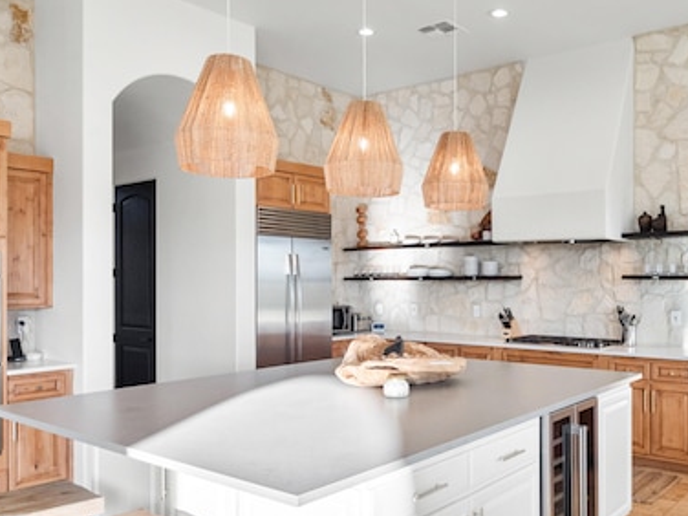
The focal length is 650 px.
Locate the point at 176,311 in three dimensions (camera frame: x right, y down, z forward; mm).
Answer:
(-1429, 473, 5849)

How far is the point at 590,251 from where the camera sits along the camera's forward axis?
5649 mm

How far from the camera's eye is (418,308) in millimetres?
6927

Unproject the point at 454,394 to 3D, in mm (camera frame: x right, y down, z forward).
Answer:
(508, 622, 2927)

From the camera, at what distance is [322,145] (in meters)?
7.12

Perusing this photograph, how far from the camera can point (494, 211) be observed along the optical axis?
5660 mm

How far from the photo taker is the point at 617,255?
18.0ft

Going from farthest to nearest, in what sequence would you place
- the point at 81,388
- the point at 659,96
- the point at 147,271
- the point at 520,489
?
the point at 147,271
the point at 659,96
the point at 81,388
the point at 520,489

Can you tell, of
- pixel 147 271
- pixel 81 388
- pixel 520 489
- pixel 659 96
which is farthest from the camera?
pixel 147 271

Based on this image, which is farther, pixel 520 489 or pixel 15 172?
pixel 15 172

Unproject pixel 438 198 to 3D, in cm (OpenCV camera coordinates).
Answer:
(52, -32, 352)

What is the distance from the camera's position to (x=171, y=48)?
5013mm

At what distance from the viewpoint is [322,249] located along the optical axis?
5977 mm

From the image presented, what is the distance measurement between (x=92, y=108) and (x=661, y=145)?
437cm

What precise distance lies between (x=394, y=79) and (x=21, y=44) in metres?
3.42

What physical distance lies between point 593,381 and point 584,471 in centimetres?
48

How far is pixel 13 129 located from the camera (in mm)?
4834

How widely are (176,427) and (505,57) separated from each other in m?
4.87

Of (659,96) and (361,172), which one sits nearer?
(361,172)

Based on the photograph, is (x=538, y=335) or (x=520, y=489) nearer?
(x=520, y=489)

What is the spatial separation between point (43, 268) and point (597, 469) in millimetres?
3755

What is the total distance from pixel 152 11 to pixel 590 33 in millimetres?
3434

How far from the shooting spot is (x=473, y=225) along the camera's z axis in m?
6.48
